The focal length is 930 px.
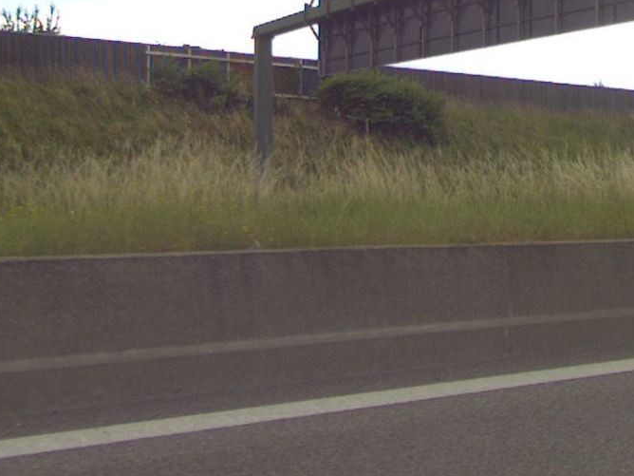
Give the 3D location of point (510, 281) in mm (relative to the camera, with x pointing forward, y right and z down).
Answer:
(8272, 1629, 348)

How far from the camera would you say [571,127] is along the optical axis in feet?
176

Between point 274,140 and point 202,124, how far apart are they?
3.04 m

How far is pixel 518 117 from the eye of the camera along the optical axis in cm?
5110

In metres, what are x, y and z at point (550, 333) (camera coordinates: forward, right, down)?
(8.45, 2.00, 0.78)

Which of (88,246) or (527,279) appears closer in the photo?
(88,246)

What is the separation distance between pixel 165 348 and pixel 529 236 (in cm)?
369

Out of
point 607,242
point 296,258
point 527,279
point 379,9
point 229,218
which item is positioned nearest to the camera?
point 296,258

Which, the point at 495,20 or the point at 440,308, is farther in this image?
the point at 495,20

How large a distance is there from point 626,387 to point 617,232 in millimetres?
2659

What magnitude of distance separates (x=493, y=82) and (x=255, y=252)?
48.7 meters

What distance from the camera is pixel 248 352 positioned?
6636mm

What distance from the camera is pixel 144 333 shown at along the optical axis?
245 inches

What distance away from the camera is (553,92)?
56.6 m

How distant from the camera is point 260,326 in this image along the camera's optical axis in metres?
6.78

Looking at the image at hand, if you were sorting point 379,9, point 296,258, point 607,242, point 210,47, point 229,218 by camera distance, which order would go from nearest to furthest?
point 296,258 → point 229,218 → point 607,242 → point 379,9 → point 210,47

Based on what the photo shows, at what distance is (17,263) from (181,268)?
118 cm

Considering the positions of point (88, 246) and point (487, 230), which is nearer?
point (88, 246)

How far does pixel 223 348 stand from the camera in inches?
257

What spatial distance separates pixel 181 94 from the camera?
130ft

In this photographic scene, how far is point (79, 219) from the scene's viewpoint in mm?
6649

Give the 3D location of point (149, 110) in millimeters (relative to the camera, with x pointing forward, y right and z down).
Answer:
(37799, -6941, -5015)

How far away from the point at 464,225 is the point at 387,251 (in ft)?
4.82
